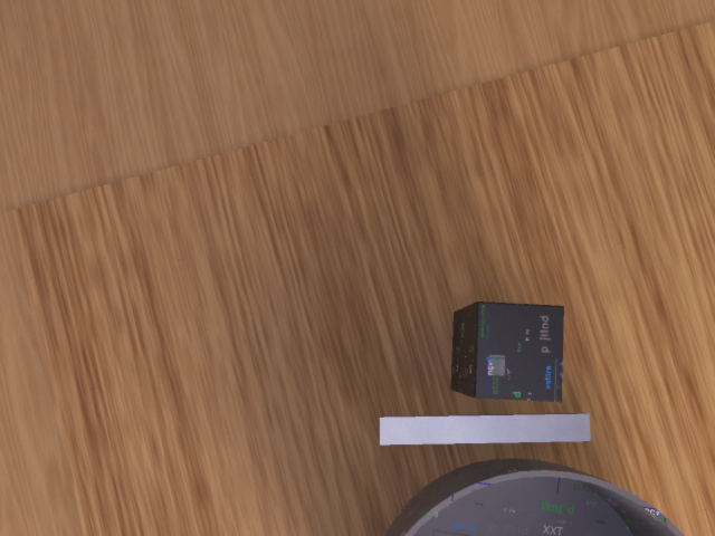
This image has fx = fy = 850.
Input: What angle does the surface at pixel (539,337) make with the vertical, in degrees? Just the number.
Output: 90
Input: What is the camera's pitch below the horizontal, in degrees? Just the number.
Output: 84
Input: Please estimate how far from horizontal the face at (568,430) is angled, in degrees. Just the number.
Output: 0
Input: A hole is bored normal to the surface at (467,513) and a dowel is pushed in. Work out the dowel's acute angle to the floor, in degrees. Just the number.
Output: 90
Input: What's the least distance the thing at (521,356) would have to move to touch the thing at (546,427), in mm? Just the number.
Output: 11
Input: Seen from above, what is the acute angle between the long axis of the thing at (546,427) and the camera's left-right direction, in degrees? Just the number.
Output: 1
